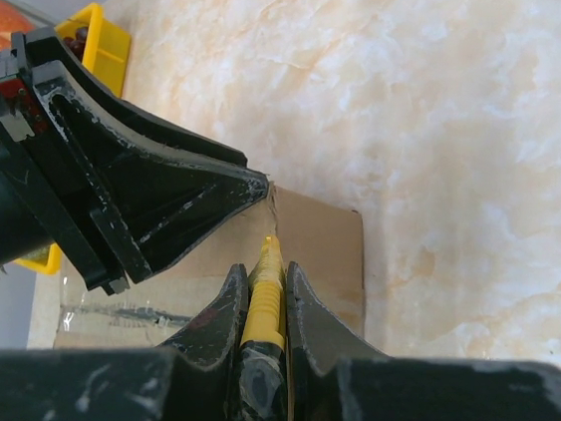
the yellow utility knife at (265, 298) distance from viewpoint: 10.6cm
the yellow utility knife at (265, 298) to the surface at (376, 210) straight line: 20.0cm
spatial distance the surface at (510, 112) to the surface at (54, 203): 25.5cm
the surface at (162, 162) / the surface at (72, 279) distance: 24.2cm
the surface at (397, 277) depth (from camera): 27.1cm
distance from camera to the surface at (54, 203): 14.6cm
